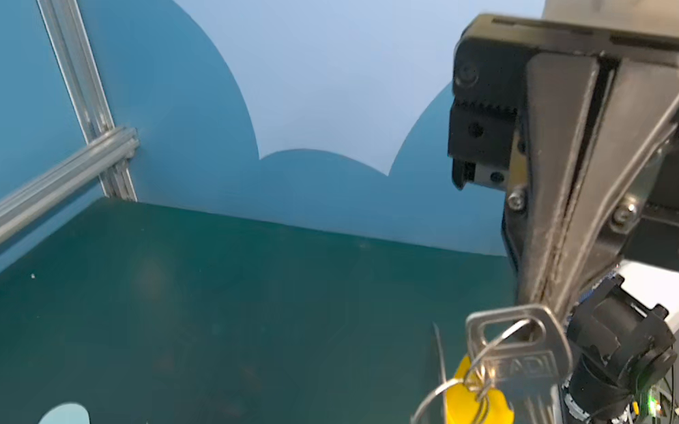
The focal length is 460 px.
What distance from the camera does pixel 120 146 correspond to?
31.28 inches

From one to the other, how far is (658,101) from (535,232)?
0.046 metres

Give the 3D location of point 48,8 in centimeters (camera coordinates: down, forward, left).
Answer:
(-24.3, 70.8, 37.3)

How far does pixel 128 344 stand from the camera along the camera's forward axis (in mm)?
559

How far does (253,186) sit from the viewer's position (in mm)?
807

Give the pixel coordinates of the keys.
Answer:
(521, 365)

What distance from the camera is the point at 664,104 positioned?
0.114 metres

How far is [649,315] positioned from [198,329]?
49.5 cm

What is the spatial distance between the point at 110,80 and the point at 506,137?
2.486 ft

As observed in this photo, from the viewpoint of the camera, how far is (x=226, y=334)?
56.7 cm

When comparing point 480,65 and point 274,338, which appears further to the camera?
point 274,338

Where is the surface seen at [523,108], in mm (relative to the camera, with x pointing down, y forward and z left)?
(-28, 134, -55)

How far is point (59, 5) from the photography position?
2.324ft

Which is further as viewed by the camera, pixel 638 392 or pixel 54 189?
pixel 54 189

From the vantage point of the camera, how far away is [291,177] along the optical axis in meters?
0.783

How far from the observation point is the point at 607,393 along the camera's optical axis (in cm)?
40.1

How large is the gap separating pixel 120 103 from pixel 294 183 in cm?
28.5

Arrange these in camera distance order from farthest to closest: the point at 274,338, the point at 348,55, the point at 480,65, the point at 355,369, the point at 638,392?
the point at 348,55, the point at 274,338, the point at 355,369, the point at 638,392, the point at 480,65
